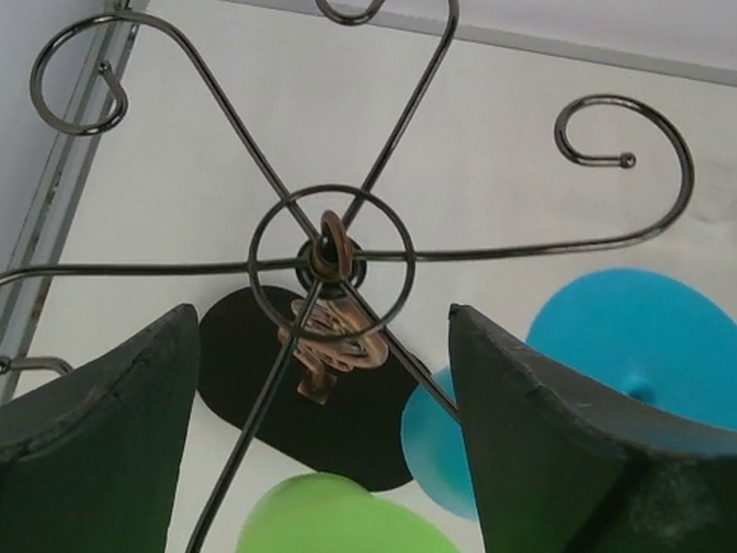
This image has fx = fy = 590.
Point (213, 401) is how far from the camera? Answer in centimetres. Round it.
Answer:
47cm, roughly.
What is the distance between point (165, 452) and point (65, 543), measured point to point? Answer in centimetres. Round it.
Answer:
I get 4cm.
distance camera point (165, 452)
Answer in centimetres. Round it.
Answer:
12cm, roughly.
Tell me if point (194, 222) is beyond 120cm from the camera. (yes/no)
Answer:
no
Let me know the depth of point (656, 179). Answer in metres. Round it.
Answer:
The camera is 0.62m from point (656, 179).
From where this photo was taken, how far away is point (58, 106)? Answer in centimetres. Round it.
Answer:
About 58cm from the camera.
